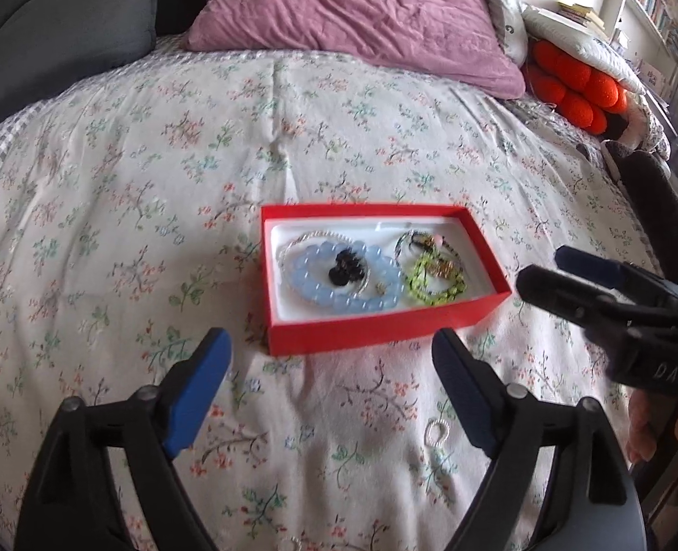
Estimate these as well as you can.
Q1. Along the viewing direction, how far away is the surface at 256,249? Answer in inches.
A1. 9.3 inches

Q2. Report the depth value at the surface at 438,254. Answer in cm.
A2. 23.1 centimetres

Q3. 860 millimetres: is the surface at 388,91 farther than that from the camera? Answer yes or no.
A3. No

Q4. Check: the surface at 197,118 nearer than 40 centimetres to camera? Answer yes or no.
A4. Yes

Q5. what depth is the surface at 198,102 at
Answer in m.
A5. 0.299 metres

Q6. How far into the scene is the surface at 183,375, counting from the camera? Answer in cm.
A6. 7.8 centimetres

